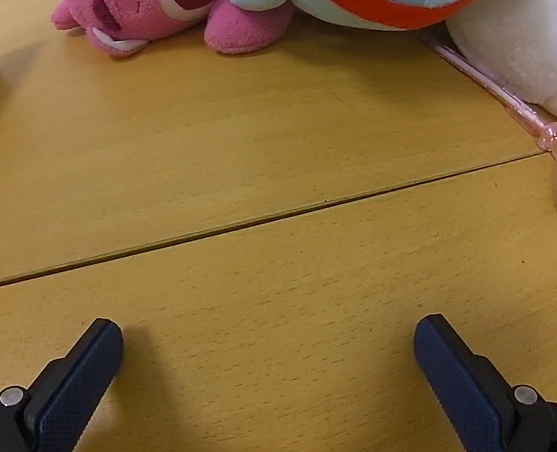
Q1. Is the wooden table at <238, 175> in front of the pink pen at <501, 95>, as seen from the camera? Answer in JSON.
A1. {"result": true}

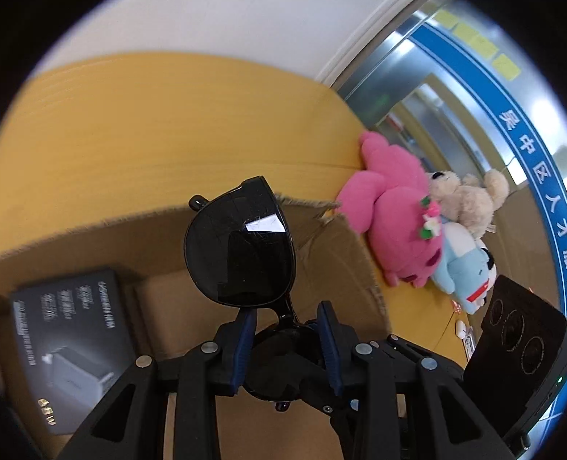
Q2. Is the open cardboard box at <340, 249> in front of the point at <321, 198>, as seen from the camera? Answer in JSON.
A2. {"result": true}

